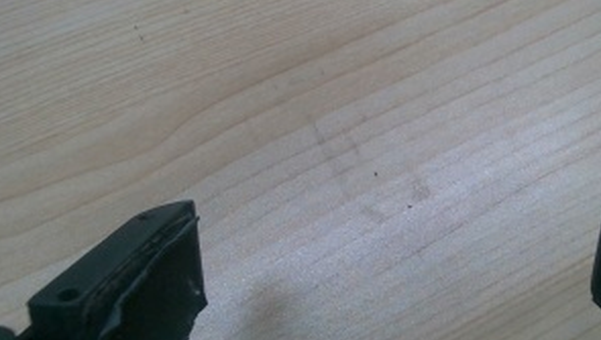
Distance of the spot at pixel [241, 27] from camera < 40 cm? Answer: Yes.
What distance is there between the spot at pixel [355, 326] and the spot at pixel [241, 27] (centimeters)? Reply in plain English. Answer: My estimate is 11.2 cm.
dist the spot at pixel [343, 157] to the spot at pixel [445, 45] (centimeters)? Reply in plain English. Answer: Around 5.6 cm.
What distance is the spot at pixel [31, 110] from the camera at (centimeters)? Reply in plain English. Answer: It's roughly 16.2 cm from the lens.
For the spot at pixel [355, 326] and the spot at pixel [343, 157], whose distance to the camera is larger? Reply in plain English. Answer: The spot at pixel [343, 157] is deeper.
